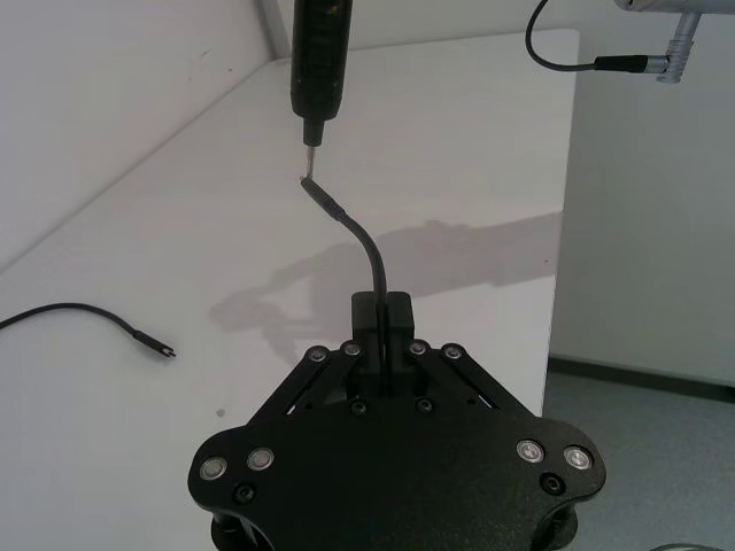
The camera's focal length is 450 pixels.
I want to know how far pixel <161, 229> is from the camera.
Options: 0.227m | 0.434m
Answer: 0.434m
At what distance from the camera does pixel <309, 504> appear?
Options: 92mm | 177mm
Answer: 92mm
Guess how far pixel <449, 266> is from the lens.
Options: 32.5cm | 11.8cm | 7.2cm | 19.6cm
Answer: 32.5cm
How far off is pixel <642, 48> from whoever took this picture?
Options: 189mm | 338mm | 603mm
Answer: 603mm
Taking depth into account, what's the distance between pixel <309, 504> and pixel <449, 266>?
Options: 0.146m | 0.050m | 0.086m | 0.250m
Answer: 0.250m
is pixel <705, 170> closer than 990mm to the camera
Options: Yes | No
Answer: Yes
